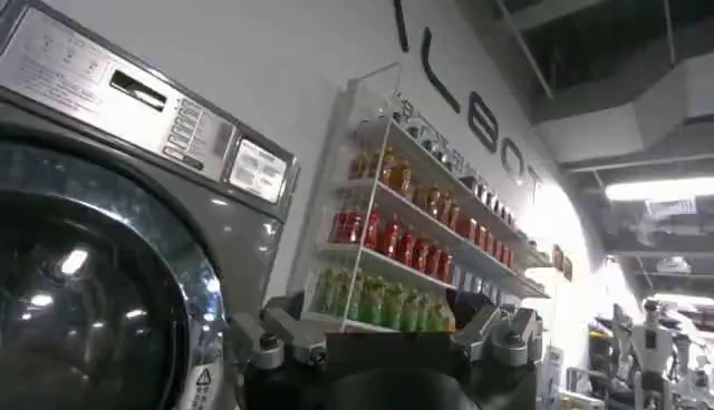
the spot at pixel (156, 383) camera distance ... 0.555 m
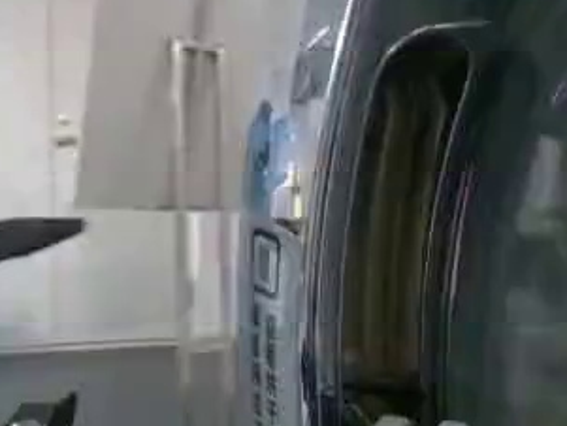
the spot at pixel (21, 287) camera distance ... 3.154 m
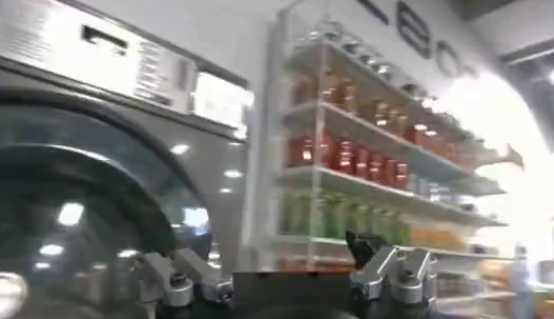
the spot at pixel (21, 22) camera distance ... 0.452 m
